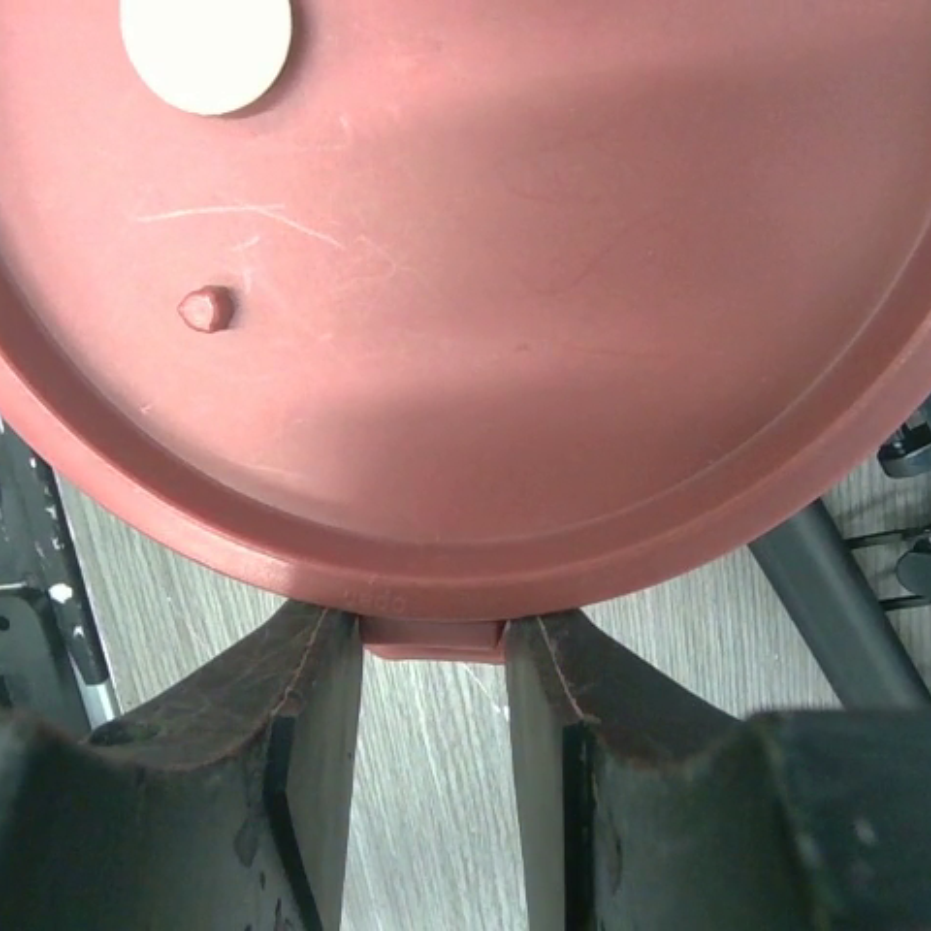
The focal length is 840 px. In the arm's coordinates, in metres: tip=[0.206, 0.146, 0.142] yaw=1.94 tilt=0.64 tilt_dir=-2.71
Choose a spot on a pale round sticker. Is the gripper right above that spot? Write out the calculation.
Pale round sticker: at (204, 47)
Where the gripper would land: (432, 577)
Offset right in the image ~ -0.027 m
Offset up in the image ~ 0.080 m
Image right, in the arm's axes = (cos(yaw), sin(yaw)) = (cos(1.94), sin(1.94)) = (-0.361, 0.933)
Image up, in the arm's axes = (-sin(yaw), cos(yaw)) = (-0.933, -0.361)
Move = offset right * image right + offset up * image up = -0.027 * (-0.361, 0.933) + 0.080 * (-0.933, -0.361) = (-0.065, -0.054) m
Goal = tip + move = (0.206, 0.146) + (-0.065, -0.054) = (0.141, 0.092) m
Distance to move = sqrt((-0.065)**2 + (-0.054)**2) = 0.085 m
Lined up (within 0.02 m)? 0.085 >= 0.02, so no
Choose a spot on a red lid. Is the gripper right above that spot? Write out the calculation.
Red lid: at (462, 324)
Where the gripper would land: (432, 577)
Offset right in the image ~ 0.006 m
Offset up in the image ~ 0.045 m
Image right, in the arm's axes = (cos(yaw), sin(yaw)) = (cos(1.94), sin(1.94)) = (-0.361, 0.933)
Image up, in the arm's axes = (-sin(yaw), cos(yaw)) = (-0.933, -0.361)
Move = offset right * image right + offset up * image up = 0.006 * (-0.361, 0.933) + 0.045 * (-0.933, -0.361) = (-0.044, -0.011) m
Goal = tip + move = (0.206, 0.146) + (-0.044, -0.011) = (0.162, 0.135) m
Distance to move = sqrt((-0.044)**2 + (-0.011)**2) = 0.045 m
Lined up (within 0.02 m)? 0.045 >= 0.02, so no
